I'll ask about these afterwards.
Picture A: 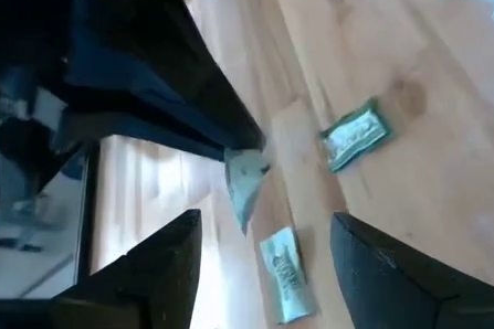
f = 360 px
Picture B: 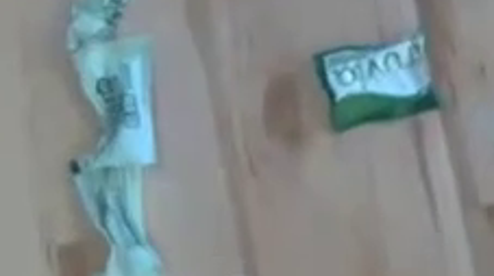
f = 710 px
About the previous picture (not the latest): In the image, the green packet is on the right.
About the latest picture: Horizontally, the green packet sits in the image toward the right.
